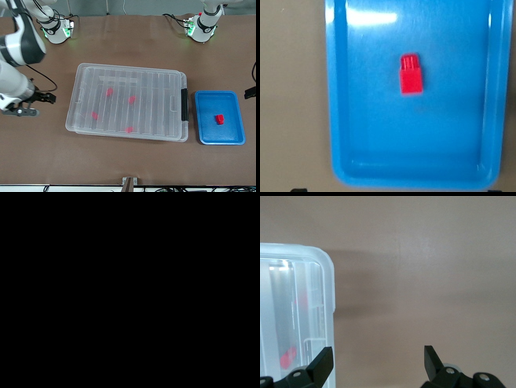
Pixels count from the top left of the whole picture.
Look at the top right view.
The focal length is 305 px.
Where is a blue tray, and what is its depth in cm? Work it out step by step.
Position in the image: (340, 90)
Opposite edges: (327, 78), (507, 80)
Size in the image = sqrt((507 - 327)^2 + (80 - 78)^2) = 180 px
Physical size ≈ 26.7 cm
Distance from the camera = focal length * physical size / size in the image = 305 * 26.7 / 180 = 45.2 cm
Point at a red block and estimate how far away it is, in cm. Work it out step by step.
Position in the image: (411, 73)
Opposite edges: (411, 53), (411, 93)
Size in the image = 93 - 53 = 40 px
Physical size ≈ 5.9 cm
Distance from the camera = focal length * physical size / size in the image = 305 * 5.9 / 40 = 45.0 cm
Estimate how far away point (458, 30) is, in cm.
46.1
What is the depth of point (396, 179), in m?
0.491
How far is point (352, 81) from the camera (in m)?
0.481
